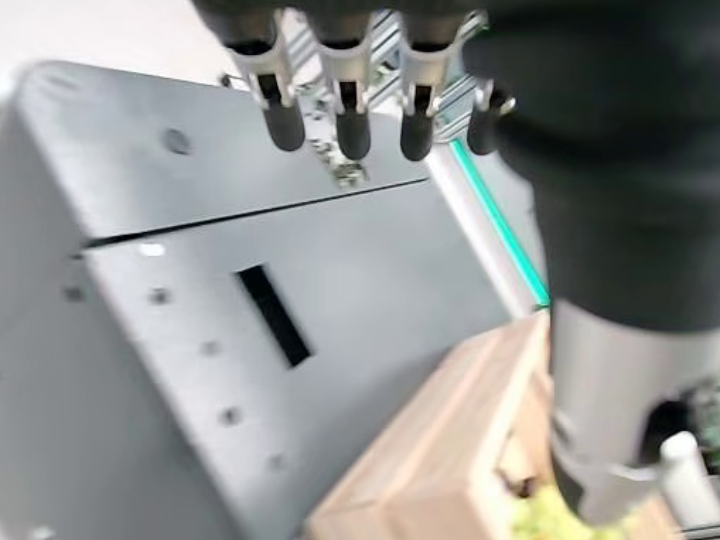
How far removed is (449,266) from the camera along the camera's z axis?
0.751 metres

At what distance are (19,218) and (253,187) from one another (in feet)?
0.612

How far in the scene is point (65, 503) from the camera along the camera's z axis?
15.35 inches

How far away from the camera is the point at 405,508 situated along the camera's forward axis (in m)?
0.255

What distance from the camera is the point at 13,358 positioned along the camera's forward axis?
39.0 centimetres

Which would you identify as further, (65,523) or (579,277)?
(65,523)

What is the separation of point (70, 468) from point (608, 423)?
1.399 ft

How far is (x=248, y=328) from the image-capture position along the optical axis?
368 mm

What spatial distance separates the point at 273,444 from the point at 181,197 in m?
0.212

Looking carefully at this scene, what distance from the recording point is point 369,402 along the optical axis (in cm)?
42.5

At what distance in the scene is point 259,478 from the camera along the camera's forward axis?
30.4 cm

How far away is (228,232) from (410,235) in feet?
1.148

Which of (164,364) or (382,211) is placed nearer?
(164,364)

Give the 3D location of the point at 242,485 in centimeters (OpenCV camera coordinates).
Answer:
(-7.6, 14.1, 29.3)

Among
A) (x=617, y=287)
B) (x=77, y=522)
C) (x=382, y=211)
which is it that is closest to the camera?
(x=617, y=287)

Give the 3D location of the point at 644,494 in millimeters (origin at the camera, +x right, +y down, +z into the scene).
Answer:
(59, 47, 86)

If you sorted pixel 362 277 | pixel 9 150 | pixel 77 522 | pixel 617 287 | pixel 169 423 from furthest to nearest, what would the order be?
pixel 362 277
pixel 77 522
pixel 9 150
pixel 169 423
pixel 617 287

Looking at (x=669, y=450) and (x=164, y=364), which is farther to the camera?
(x=164, y=364)

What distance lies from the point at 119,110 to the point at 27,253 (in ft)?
0.426

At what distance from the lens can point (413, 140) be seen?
0.573ft

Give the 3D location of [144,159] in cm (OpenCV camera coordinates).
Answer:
(-16.8, -8.7, 37.8)

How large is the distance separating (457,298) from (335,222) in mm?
268

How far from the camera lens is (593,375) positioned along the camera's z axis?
74 millimetres
